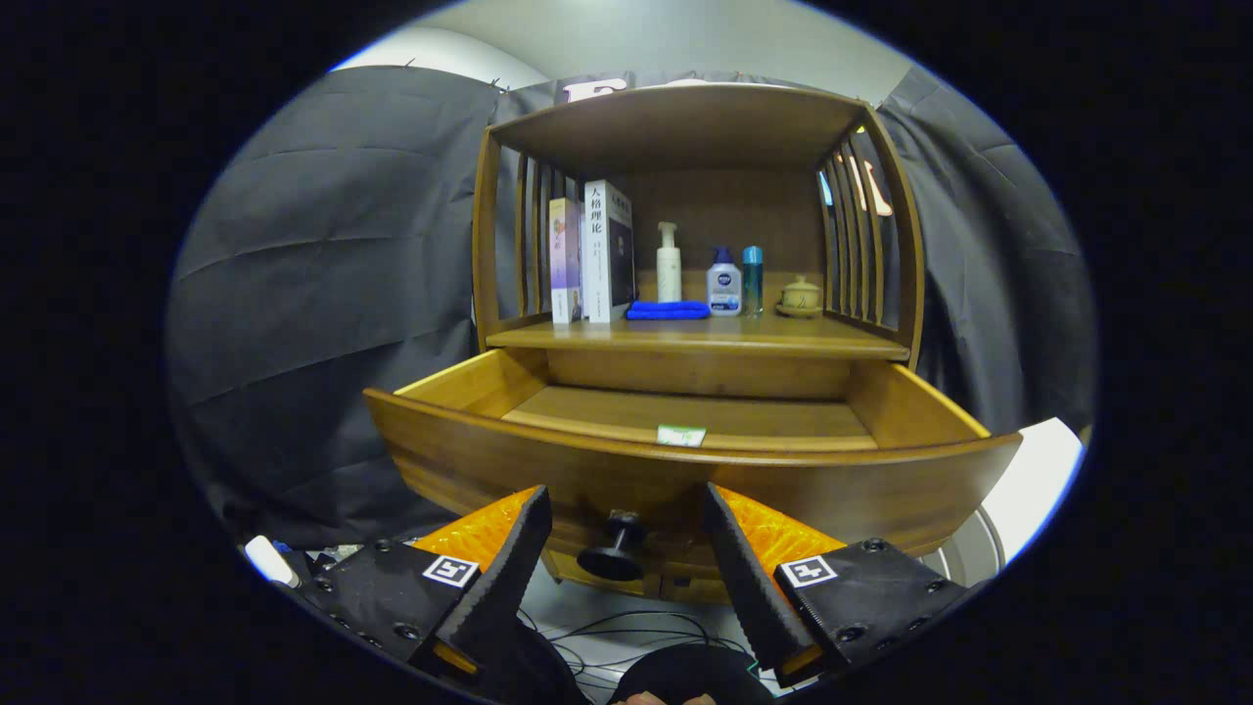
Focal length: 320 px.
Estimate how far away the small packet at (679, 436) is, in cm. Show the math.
Actual span ≈ 5.1 cm
Endpoints: (656, 434), (703, 438)
Span in the image = sqrt((703 - 656)^2 + (438 - 434)^2) = 47 px
Distance = focal length * actual span / span in the image = 320 * 5.1 / 47 = 34.7 cm
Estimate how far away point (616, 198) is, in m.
0.479
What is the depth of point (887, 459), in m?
0.110
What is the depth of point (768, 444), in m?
0.311
